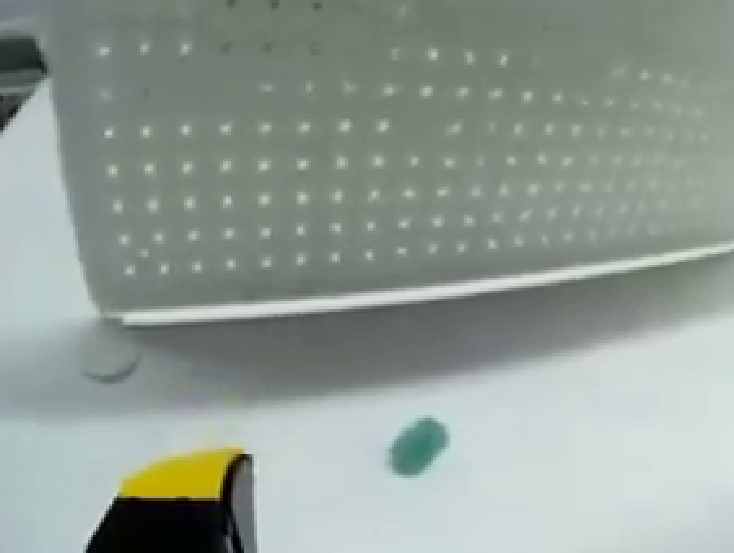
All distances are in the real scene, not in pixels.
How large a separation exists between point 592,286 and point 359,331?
0.742ft

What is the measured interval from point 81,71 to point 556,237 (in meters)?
0.392

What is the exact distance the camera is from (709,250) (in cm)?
53.7

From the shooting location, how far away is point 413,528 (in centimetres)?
30.0

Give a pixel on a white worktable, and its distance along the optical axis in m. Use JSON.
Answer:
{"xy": [561, 523], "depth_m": 0.300}

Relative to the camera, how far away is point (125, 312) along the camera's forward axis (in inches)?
15.86

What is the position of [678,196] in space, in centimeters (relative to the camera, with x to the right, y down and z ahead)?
(29.8, -7.4, 46.7)

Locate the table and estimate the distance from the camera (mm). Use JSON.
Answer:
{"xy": [561, 468], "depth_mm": 332}

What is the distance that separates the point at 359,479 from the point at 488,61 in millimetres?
280

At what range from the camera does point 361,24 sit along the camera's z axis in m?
0.307

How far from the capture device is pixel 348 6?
29.8 centimetres

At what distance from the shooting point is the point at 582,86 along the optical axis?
36.6 cm

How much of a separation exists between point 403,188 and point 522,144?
9.5 cm

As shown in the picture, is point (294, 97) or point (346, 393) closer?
point (294, 97)

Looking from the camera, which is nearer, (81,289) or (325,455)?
(325,455)

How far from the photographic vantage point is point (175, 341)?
401mm

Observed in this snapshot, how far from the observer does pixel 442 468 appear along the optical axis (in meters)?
0.334

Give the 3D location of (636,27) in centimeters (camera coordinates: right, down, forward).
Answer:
(19.2, -18.4, 34.1)

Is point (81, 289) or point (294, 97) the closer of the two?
point (294, 97)
